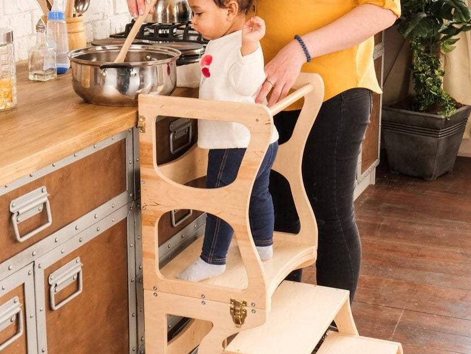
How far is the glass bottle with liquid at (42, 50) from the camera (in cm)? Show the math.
Edges: (41, 19), (41, 81)
True size ≈ 16.3 cm
Apparent size = 81 - 19 = 62 px
Focal length ≈ 800 px
Distance from the camera = focal length · true size / apparent size = 800 · 16.3 / 62 = 210.3 cm
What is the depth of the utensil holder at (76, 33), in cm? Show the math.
Edges: (74, 16), (78, 49)
True size ≈ 9.7 cm
Apparent size = √((78 - 74)² + (49 - 16)²) = 33 px
Distance from the camera = focal length · true size / apparent size = 800 · 9.7 / 33 = 235.2 cm
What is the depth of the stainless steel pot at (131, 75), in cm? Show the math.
Edges: (70, 77), (176, 74)
True size ≈ 23.8 cm
Apparent size = √((176 - 70)² + (77 - 74)²) = 106 px
Distance from the camera = focal length · true size / apparent size = 800 · 23.8 / 106 = 179.6 cm
